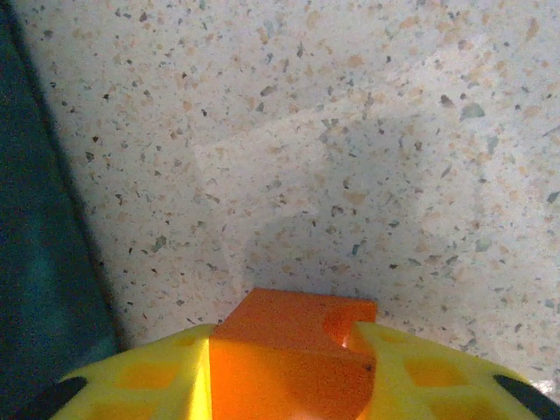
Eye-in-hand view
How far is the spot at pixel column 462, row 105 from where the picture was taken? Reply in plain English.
The spot at pixel column 462, row 105 sits 8.7 centimetres from the camera.
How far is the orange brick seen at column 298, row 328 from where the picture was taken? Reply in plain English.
The orange brick seen at column 298, row 328 sits 8.2 centimetres from the camera.
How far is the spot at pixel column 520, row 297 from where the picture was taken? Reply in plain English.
The spot at pixel column 520, row 297 sits 9.2 centimetres from the camera.
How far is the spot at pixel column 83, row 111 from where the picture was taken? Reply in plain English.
The spot at pixel column 83, row 111 sits 11.4 centimetres from the camera.
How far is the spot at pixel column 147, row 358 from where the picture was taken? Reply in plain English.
The spot at pixel column 147, row 358 sits 7.1 centimetres from the camera.
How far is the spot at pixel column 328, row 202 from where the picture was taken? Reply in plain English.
The spot at pixel column 328, row 202 sits 10.0 centimetres from the camera.
